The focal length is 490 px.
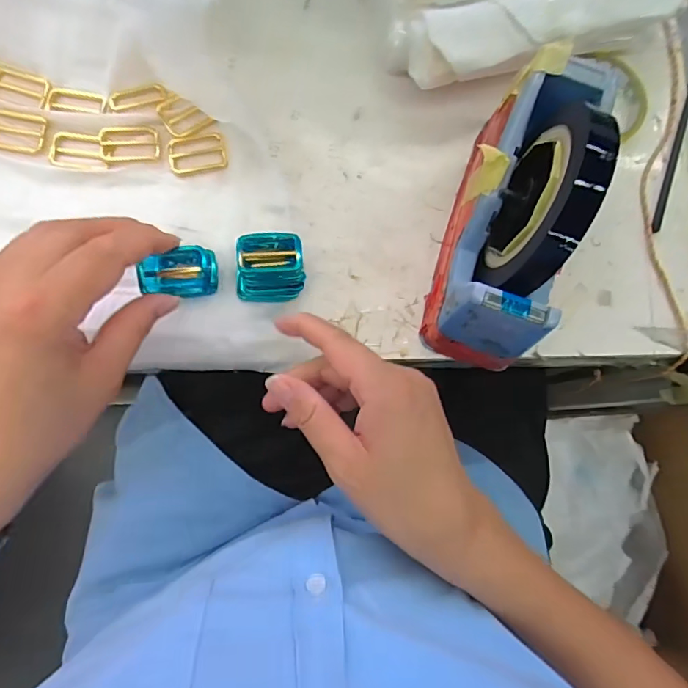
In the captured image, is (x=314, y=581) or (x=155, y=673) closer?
(x=155, y=673)

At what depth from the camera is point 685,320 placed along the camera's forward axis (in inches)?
15.33

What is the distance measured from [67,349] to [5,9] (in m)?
0.314

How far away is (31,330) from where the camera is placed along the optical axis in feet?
0.749

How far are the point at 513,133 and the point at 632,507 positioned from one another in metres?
0.781

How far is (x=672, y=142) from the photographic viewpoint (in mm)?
417

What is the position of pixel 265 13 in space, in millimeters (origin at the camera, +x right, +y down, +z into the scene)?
(-67, -279, 418)

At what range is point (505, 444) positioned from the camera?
52.1 centimetres

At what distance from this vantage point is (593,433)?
2.790ft

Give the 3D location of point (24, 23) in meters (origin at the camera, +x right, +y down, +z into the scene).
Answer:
(-0.245, -0.246, 0.382)

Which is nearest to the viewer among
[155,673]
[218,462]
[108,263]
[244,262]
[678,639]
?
[155,673]

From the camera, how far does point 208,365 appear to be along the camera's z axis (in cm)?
35.2

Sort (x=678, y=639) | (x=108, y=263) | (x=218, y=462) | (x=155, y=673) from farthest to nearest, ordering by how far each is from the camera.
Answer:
(x=678, y=639), (x=218, y=462), (x=108, y=263), (x=155, y=673)

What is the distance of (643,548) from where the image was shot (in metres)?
0.841

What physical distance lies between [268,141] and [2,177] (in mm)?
199

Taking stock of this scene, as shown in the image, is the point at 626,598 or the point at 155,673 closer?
the point at 155,673

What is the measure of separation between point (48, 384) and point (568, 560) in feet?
2.799

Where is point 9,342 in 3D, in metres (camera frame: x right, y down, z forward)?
(-0.156, -0.001, 0.228)

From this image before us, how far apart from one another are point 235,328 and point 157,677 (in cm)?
21.7

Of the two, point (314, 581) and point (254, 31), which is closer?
point (314, 581)

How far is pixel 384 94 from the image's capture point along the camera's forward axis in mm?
410

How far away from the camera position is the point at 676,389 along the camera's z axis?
0.426 metres

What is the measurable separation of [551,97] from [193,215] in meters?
0.267
